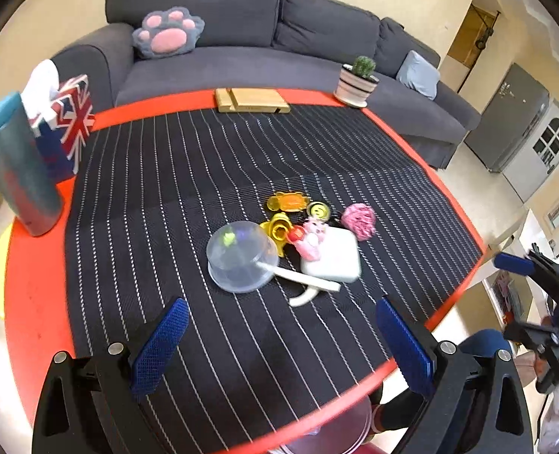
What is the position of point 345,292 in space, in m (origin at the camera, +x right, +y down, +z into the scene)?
(0.064, 0.063, 0.210)

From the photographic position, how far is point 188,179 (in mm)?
246

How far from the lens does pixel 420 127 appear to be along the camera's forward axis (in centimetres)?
99.6

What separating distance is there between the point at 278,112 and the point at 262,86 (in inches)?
10.50

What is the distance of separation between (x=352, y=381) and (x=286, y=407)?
6.1 centimetres

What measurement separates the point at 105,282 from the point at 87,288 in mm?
21

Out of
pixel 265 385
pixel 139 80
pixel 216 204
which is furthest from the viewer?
pixel 139 80

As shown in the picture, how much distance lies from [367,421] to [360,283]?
1.262 feet

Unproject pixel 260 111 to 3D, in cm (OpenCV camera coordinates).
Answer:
(-3.3, -20.2, 37.0)

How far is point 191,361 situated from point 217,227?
12.5cm

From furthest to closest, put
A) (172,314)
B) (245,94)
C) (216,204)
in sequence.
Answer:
(245,94) → (216,204) → (172,314)

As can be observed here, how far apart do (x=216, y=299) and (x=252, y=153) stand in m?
0.20

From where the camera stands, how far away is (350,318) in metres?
0.20

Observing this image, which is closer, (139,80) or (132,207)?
(132,207)

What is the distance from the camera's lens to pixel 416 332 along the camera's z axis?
0.07 m

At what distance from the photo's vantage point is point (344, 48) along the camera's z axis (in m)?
0.95

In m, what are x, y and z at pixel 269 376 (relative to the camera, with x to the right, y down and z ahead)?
(-0.008, 0.115, 0.152)

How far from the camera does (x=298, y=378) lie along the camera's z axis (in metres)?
0.15

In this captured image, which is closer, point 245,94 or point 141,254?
point 141,254

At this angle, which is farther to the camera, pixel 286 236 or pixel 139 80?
pixel 139 80

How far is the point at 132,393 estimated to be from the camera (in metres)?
0.04

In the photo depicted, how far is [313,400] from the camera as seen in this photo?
14.5cm

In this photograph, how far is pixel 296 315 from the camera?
18.7 centimetres
